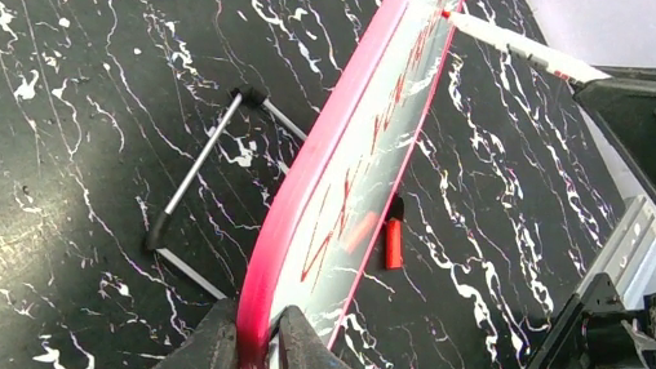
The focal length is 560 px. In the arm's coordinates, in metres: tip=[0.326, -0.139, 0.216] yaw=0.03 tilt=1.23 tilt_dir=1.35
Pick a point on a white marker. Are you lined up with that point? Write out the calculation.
White marker: pixel (514, 44)
Spot straight below the gripper: (57, 354)
Gap right in the picture ≈ 0.154 m
Gap up in the picture ≈ 0.147 m
Picture right, in the arm's axes = (cos(yaw), sin(yaw)) = (cos(0.03), sin(0.03)) = (1.000, 0.030)
Picture up, in the arm's axes = (-sin(yaw), cos(yaw)) = (-0.030, 1.000)
Move = gap right × picture right + gap up × picture up = 0.154 × (1.000, 0.030) + 0.147 × (-0.030, 1.000) = (0.150, 0.152) m
New position = tip + move = (0.326, -0.139) + (0.150, 0.152) = (0.476, 0.013) m
Length of the move = √(0.150² + 0.152²) = 0.214 m
Lined up (within 0.02 m)? 0.214 ≥ 0.02, so no
